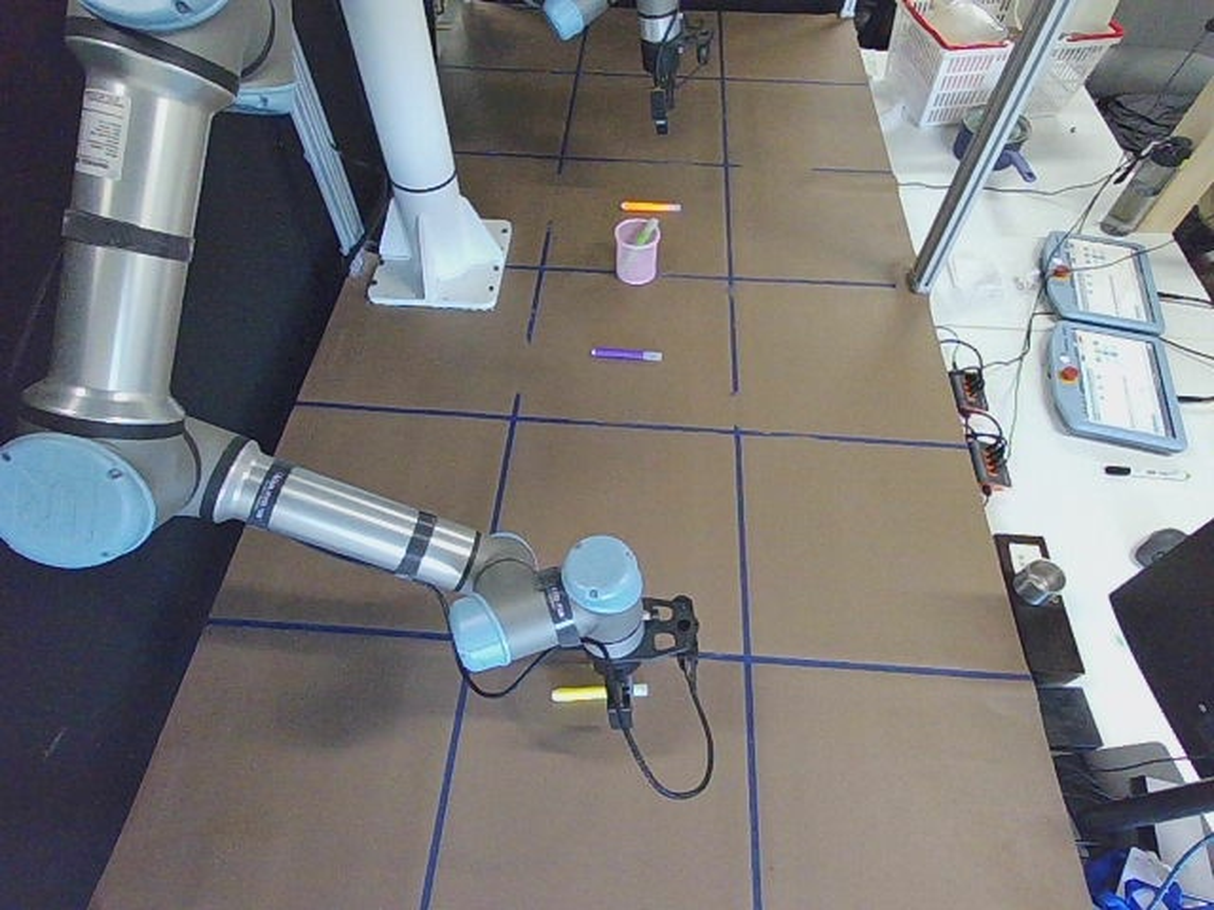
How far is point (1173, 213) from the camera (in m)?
1.690
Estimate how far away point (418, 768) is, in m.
0.925
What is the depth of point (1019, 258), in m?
1.661
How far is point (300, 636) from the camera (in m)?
1.029
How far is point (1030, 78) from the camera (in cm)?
107.0
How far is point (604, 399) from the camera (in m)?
1.276
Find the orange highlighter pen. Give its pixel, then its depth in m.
(628, 205), 1.599 m
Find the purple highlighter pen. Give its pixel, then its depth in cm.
(645, 355), 133.6 cm
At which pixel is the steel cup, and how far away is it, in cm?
(1036, 581), 108.3 cm
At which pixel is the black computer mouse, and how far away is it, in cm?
(1154, 545), 119.9 cm
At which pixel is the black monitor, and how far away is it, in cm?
(1163, 611), 91.5 cm
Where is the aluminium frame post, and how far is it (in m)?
(1032, 29), 1.035 m
